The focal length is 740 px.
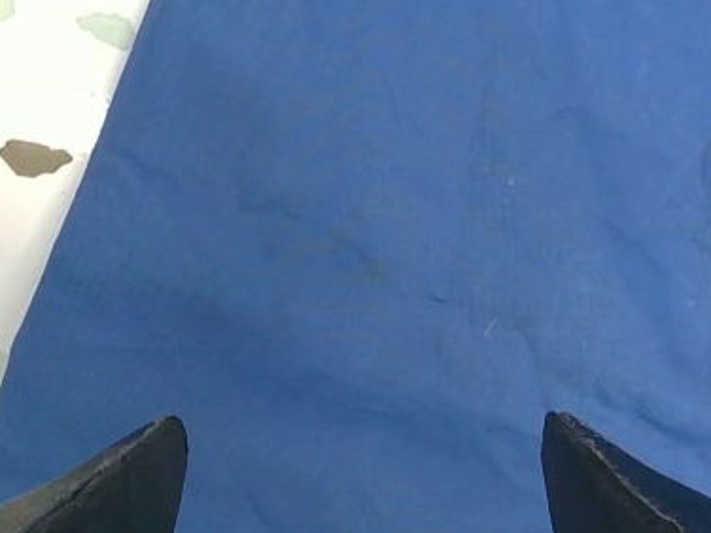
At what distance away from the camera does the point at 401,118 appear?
9.93 inches

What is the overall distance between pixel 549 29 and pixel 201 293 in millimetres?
153

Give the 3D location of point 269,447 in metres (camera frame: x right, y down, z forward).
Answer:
(-0.029, 0.061, 0.250)

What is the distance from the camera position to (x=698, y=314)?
0.939 ft

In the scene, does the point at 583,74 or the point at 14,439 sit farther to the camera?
the point at 583,74

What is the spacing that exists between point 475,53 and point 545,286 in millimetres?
87

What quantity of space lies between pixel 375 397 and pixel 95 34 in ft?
0.477

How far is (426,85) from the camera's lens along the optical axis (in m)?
0.253

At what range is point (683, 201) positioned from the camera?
281mm

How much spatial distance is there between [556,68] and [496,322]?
0.308ft

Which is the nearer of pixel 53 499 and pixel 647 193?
pixel 53 499

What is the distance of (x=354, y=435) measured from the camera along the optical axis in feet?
0.843

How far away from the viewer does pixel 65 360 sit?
232 millimetres

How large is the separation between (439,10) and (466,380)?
13.0 cm

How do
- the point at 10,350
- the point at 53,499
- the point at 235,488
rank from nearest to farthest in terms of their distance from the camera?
1. the point at 53,499
2. the point at 10,350
3. the point at 235,488

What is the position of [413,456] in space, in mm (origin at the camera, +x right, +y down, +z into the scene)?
(21, 69, 263)

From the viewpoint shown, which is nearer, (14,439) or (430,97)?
(14,439)

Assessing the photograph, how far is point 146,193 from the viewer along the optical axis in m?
0.234

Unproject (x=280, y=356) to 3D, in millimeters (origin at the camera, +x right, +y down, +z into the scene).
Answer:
(-25, 30, 249)

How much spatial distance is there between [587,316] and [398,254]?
3.11 inches

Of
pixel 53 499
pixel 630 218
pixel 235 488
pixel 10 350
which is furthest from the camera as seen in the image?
pixel 630 218

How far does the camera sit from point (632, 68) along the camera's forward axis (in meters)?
0.272

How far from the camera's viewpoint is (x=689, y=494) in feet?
0.315
